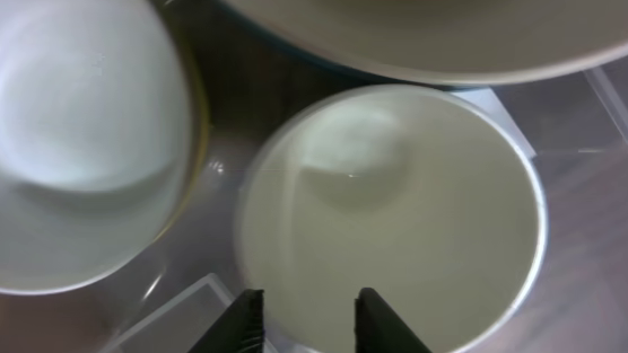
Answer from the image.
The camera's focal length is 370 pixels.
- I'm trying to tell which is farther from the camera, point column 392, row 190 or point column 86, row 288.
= point column 86, row 288
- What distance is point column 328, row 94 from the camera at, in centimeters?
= 17.4
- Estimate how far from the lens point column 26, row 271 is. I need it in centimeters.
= 13.5
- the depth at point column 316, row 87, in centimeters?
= 17.4
